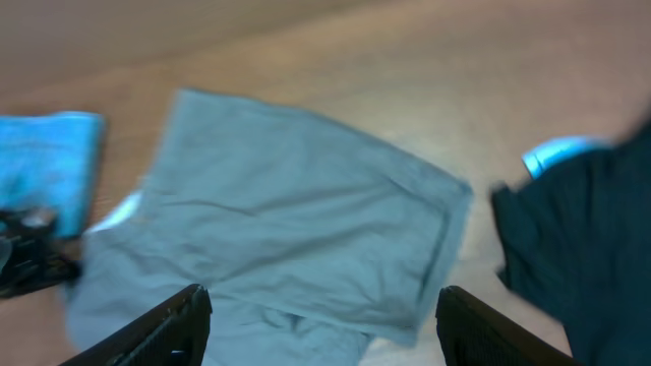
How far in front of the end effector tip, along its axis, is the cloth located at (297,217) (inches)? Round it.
14 in more.
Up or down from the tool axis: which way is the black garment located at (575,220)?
Move down.
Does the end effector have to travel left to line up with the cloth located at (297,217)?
yes
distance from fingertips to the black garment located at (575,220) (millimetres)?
That's about 448 mm.
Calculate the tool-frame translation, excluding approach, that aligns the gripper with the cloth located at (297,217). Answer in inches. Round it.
Shift 2 in left and 7 in down.
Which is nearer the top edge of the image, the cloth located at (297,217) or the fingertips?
The cloth located at (297,217) is closer to the top edge than the fingertips.
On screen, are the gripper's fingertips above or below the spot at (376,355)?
The gripper's fingertips appear above the spot at (376,355) in the image.
